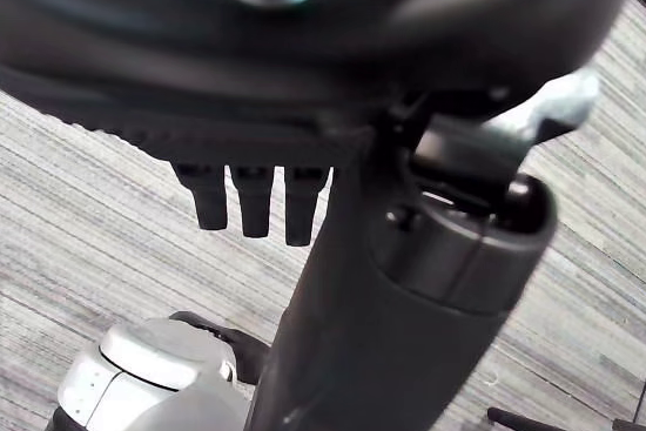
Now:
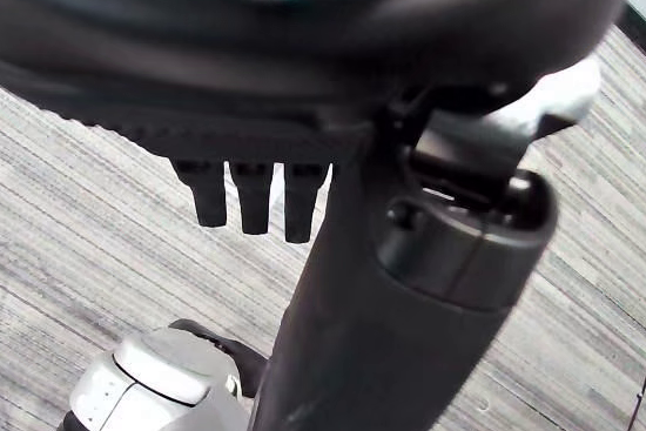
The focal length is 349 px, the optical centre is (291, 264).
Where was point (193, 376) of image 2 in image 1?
moved
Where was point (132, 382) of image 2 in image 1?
moved
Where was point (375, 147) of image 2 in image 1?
on the gripper
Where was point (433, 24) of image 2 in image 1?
on the gripper
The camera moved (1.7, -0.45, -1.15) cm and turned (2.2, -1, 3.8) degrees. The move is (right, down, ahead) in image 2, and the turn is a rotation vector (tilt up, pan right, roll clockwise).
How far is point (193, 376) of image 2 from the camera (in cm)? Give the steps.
Same point in image 1: it moved, so can't triangulate
Depth ≈ 7.6 cm
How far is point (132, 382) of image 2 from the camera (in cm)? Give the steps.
Same point in image 1: it moved, so can't triangulate
Depth ≈ 7.3 cm
